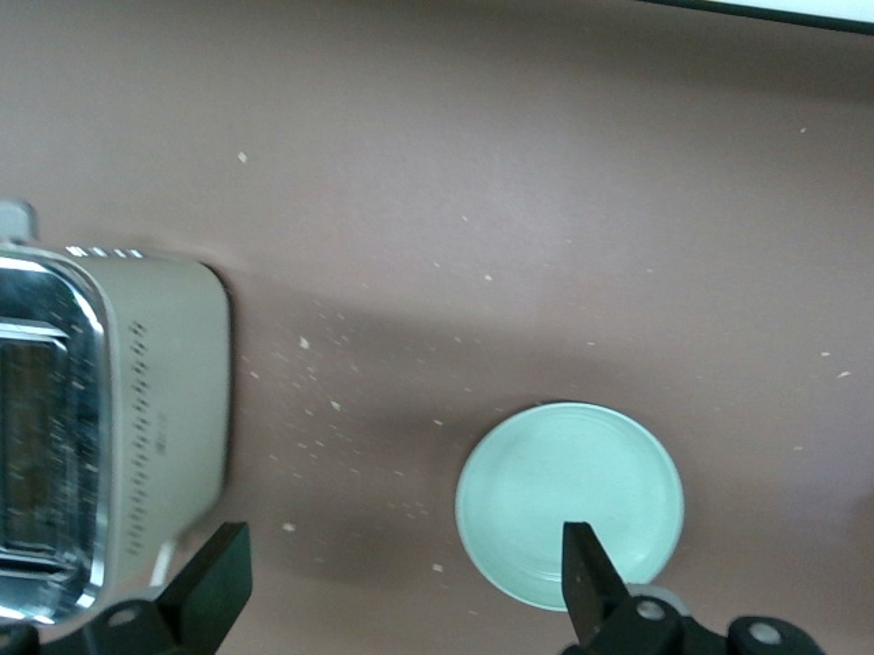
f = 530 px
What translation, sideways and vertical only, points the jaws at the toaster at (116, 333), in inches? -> Left by 7.6 in and up by 1.9 in.
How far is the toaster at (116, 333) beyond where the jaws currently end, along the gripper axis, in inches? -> 6.7 in.
